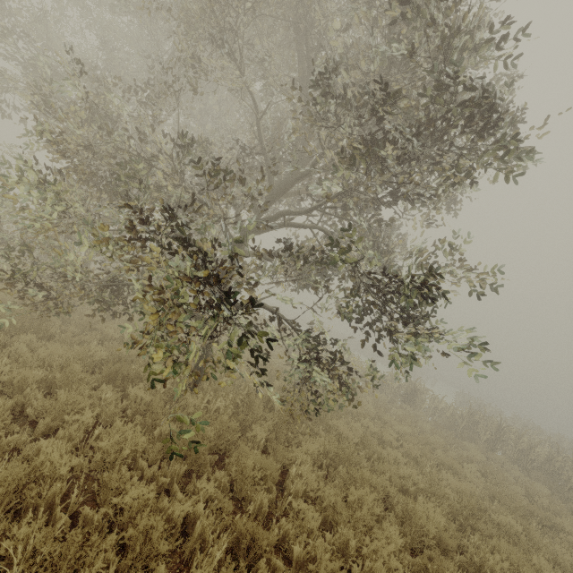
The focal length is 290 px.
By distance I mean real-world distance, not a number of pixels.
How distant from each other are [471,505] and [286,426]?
4355mm

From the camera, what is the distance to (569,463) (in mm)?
12359

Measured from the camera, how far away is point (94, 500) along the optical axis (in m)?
3.61

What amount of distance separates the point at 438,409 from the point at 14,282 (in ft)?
63.2

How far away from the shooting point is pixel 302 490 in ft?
16.5

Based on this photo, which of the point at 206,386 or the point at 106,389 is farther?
the point at 206,386

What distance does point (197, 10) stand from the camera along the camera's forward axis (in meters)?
6.25

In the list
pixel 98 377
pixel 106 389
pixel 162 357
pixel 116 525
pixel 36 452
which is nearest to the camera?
pixel 162 357

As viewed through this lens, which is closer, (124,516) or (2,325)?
(124,516)

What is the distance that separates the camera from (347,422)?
31.0 ft

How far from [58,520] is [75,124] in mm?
6480

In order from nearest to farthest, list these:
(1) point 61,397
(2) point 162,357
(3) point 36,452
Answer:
(2) point 162,357 → (3) point 36,452 → (1) point 61,397

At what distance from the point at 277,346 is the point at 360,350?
1158 inches

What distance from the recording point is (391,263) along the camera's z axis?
8375 mm

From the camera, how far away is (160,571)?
2.86m

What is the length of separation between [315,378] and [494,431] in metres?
13.8

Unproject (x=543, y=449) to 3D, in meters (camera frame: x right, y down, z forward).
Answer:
(12.42, 7.91, 13.88)

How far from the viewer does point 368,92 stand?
3.76 meters

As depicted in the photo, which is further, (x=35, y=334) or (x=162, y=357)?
(x=35, y=334)

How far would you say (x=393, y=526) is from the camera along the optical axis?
4797 millimetres

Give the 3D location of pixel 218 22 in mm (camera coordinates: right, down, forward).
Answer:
(-1324, -5098, 5539)
